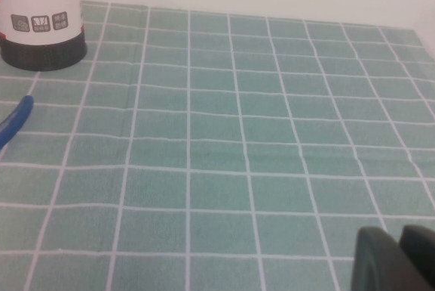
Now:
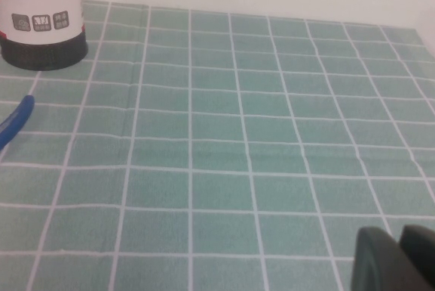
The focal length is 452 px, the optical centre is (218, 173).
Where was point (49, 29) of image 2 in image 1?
[48, 29]
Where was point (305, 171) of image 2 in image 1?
[303, 172]
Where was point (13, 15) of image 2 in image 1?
[12, 16]
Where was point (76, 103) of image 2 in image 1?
[75, 104]
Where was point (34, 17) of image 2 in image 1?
[33, 18]
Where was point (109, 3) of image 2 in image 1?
[109, 4]
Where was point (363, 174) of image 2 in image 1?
[360, 174]
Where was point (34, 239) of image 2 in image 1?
[32, 239]
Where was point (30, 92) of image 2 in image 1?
[29, 92]
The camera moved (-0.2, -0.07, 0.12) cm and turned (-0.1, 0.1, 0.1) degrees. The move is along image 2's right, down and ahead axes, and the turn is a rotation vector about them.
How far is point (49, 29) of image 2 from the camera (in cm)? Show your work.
Same point in image 1: (48, 29)
Lens distortion: small
With the camera's turn undone = (48, 29) rotated by (0.1, -0.1, -0.1) degrees = (47, 28)
Parallax in x = 47 - 49 = -2 px, too small to triangulate
Estimated depth ≈ 39.7 cm
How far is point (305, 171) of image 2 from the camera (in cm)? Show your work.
Same point in image 1: (303, 172)
Lens distortion: small
With the camera's turn undone = (303, 172) rotated by (0.1, -0.1, -0.1) degrees = (302, 171)
Parallax in x = 302 - 305 = -3 px, too small to triangulate
Estimated depth ≈ 35.9 cm
